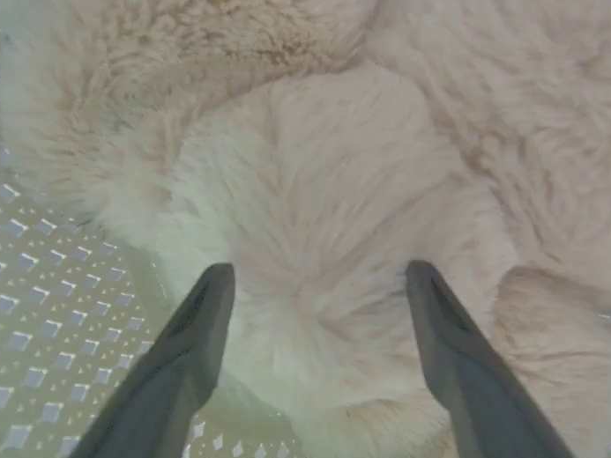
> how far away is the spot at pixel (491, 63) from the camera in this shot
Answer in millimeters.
Around 110 millimetres
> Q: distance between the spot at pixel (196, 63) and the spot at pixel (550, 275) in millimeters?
Around 121 millimetres
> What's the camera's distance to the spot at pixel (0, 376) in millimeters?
Around 131 millimetres
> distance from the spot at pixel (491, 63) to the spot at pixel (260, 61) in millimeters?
Around 65 millimetres
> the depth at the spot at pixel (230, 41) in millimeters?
Around 128 millimetres
